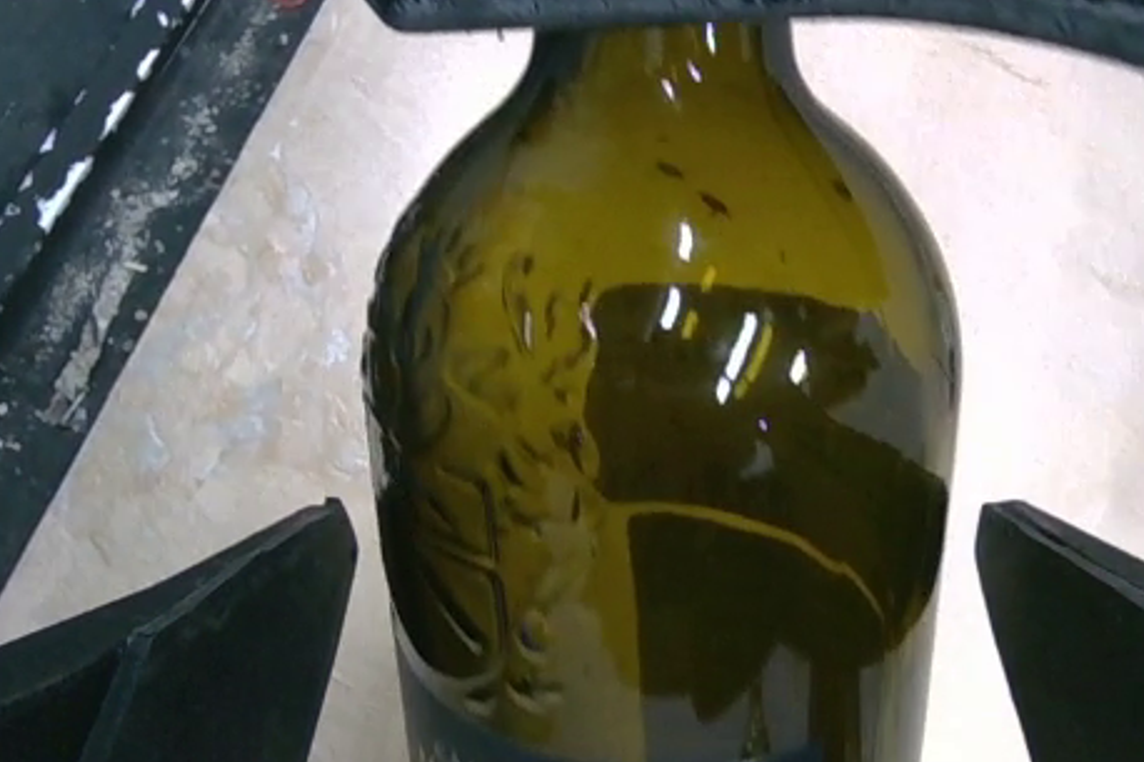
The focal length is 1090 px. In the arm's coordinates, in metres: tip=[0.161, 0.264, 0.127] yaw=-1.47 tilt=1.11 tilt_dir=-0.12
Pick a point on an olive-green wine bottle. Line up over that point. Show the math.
Olive-green wine bottle: at (665, 316)
Spot straight below the gripper: (664, 522)
Offset right in the picture ≈ -0.019 m
Offset up in the picture ≈ 0.015 m
Picture right, in the arm's axes = (cos(yaw), sin(yaw)) = (cos(-1.47), sin(-1.47)) = (0.101, -0.995)
Picture up, in the arm's axes = (-sin(yaw), cos(yaw)) = (0.995, 0.101)
Move = offset right × picture right + offset up × picture up = -0.019 × (0.101, -0.995) + 0.015 × (0.995, 0.101) = (0.013, 0.020) m
Goal = tip + move = (0.161, 0.264) + (0.013, 0.020) = (0.174, 0.284) m
Length of the move = √(0.013² + 0.020²) = 0.024 m
Lined up before moving (within 0.02 m)? 0.024 ≥ 0.02, so no
